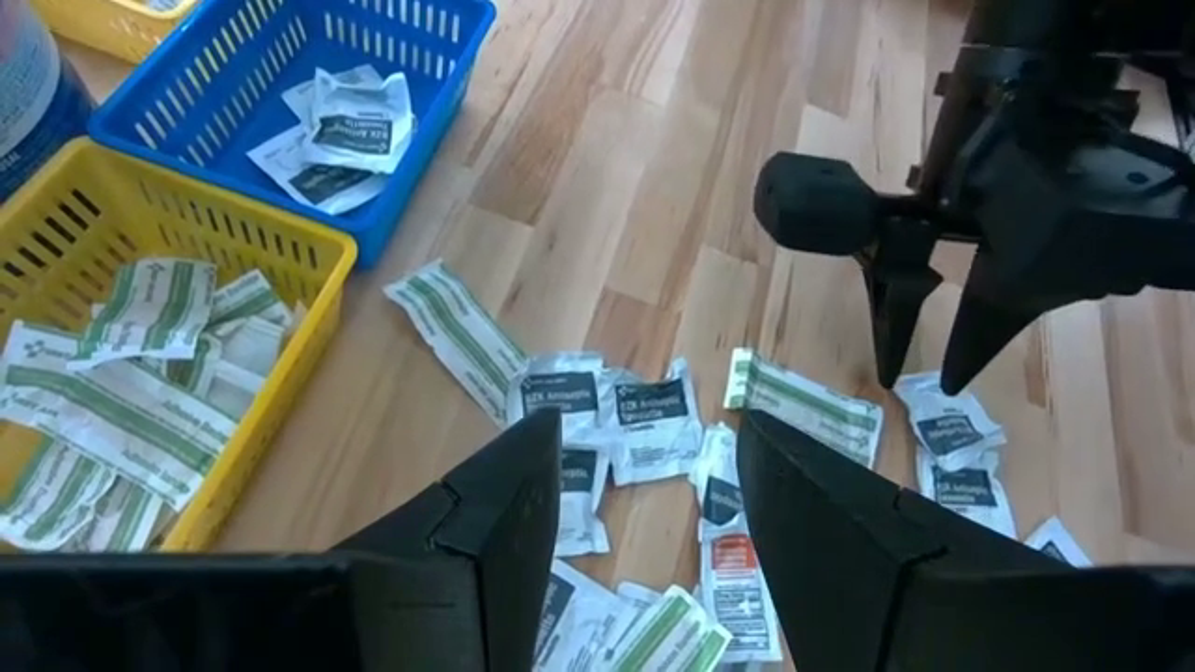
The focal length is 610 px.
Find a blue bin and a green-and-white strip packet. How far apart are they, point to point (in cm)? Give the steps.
Blue bin: pixel (196, 109), depth ≈ 26.9 cm
Green-and-white strip packet: pixel (841, 419), depth ≈ 31.1 cm
Difference in the image plane ≈ 33.8 cm
Depth difference = 31.1 − 26.9 = 4.2 cm
Distance = √(difference in the image plane² + depth difference²) = √(33.8² + 4.2²) = 34.1 cm
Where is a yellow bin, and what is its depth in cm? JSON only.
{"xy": [105, 211], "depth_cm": 24.0}
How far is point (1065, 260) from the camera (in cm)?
19.8
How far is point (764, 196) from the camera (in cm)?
27.0
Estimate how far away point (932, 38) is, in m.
0.469
